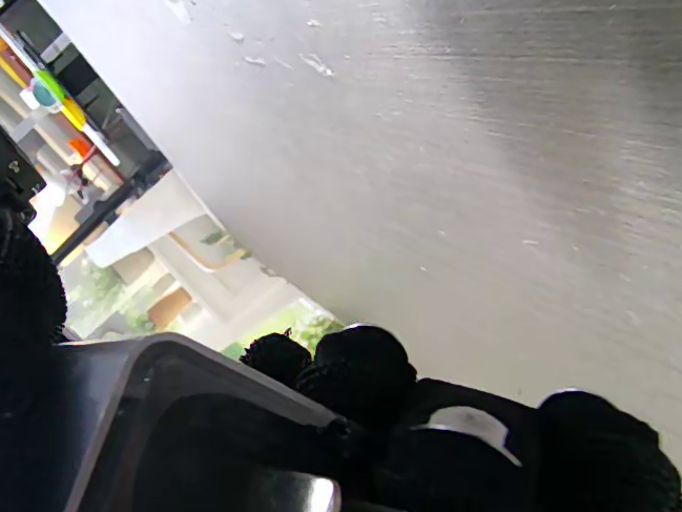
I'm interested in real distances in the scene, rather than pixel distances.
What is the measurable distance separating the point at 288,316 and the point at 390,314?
26.4cm

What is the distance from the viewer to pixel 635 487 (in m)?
0.102

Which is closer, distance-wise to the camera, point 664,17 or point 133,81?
point 664,17

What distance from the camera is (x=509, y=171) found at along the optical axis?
0.752ft

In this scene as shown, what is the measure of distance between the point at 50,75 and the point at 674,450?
209.1cm

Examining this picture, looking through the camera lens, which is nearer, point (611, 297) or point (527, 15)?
point (527, 15)

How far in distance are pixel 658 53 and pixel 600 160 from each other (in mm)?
44

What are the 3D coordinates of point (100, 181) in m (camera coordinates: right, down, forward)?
(-0.977, -0.307, 2.251)

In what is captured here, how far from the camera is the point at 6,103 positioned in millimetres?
2160

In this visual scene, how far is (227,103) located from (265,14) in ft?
0.544

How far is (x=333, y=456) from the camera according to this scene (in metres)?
0.089

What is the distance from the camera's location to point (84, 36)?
0.653 metres

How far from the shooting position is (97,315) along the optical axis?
964 millimetres

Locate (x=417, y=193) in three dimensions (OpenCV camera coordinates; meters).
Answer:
(0.036, -0.030, 0.307)

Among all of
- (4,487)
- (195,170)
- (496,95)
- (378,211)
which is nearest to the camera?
(4,487)

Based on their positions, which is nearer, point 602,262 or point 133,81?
point 602,262

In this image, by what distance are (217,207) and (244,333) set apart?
7.93 inches

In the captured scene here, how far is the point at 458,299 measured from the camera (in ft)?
1.220

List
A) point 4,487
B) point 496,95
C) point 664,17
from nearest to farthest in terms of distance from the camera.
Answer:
point 4,487, point 664,17, point 496,95

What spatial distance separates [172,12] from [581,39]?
30.2 centimetres

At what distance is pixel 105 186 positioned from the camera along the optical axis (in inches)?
89.01

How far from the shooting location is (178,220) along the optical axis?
3.481 feet

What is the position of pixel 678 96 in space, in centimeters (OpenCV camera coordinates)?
(7.6, -3.6, 15.4)
